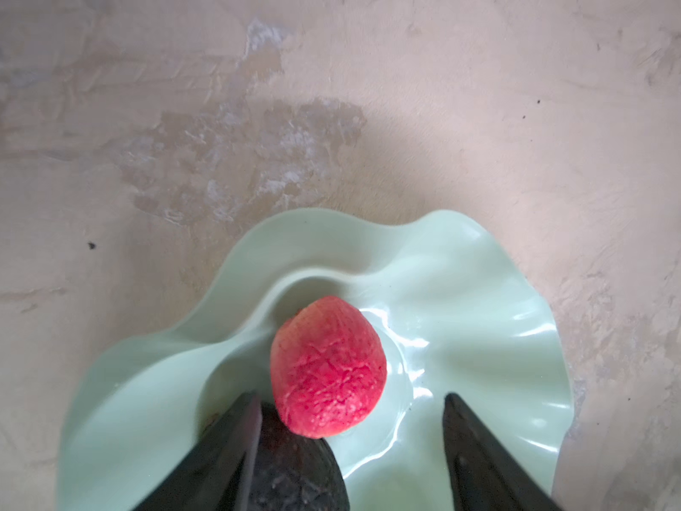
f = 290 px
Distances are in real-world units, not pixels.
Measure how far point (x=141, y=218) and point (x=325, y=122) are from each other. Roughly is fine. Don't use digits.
ten centimetres
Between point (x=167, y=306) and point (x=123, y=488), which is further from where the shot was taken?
point (x=167, y=306)
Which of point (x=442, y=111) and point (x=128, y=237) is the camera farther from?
point (x=442, y=111)
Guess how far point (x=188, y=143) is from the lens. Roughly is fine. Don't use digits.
fourteen centimetres
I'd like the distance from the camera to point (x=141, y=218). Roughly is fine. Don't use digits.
fourteen centimetres
